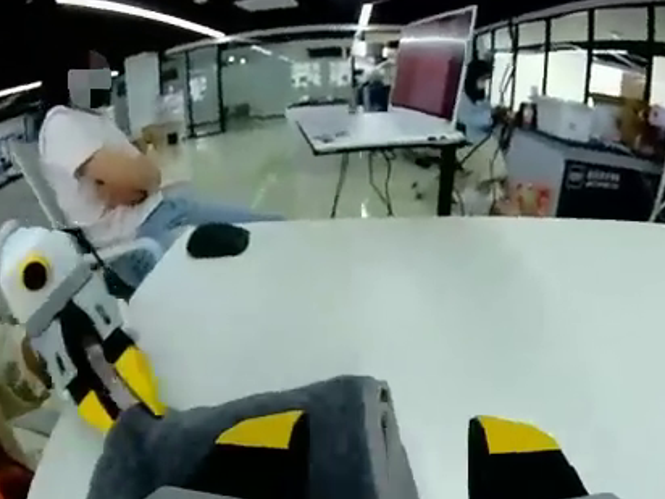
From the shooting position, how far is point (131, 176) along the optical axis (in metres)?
0.753

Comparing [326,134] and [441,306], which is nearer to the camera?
[441,306]

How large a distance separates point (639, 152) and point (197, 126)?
6.753 meters

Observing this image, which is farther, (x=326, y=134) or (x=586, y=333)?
(x=326, y=134)

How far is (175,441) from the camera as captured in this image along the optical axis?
0.531 ft

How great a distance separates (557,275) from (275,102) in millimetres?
6225

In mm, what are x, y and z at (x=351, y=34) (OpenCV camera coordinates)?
(201, -3820, 5220)

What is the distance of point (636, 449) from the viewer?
0.489ft

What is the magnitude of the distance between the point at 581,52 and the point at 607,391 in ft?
15.578

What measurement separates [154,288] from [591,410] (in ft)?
1.627

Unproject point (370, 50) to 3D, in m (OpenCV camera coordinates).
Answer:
(0.559, -3.529, 5.311)

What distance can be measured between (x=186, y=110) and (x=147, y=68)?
49.28 inches

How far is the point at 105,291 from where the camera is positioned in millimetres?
220

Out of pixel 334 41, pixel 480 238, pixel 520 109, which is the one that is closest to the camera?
pixel 480 238

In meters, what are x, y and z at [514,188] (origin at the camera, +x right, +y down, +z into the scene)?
(1.223, -0.433, 2.069)

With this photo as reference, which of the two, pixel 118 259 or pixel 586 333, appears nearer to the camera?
pixel 586 333

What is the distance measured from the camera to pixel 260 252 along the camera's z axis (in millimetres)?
472

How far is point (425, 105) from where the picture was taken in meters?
0.629

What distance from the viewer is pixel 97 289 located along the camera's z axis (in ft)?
0.718

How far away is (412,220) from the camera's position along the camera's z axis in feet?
1.798

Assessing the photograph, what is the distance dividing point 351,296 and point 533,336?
0.199 metres

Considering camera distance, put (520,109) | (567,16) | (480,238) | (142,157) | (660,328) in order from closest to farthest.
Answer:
(660,328) < (480,238) < (142,157) < (520,109) < (567,16)

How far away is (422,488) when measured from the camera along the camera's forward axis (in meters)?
0.173
